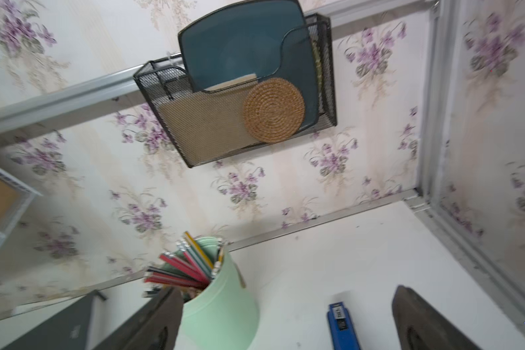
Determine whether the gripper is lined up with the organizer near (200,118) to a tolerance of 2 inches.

No.

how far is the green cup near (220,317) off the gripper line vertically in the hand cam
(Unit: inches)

8.5 inches down.

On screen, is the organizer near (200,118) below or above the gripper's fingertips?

Above.

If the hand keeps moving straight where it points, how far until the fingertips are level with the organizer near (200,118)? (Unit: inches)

10.7 inches.

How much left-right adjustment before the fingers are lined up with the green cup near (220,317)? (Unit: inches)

3.5 inches left.

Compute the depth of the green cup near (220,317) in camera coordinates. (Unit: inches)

12.1 inches.

